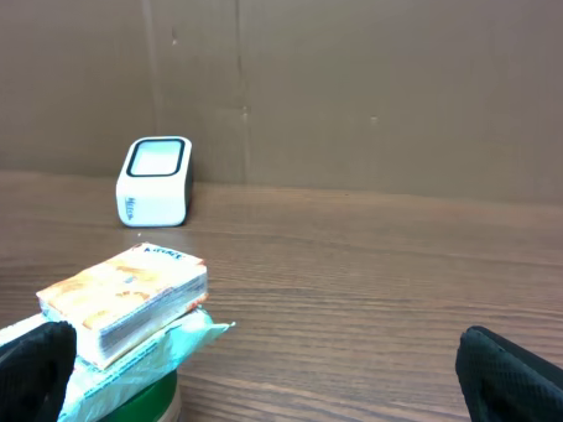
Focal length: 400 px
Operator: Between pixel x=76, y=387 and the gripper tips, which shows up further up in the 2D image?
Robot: the gripper tips
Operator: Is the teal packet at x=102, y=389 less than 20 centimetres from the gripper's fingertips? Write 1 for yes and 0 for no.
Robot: 1
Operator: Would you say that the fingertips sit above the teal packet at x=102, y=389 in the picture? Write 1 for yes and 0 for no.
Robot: 1
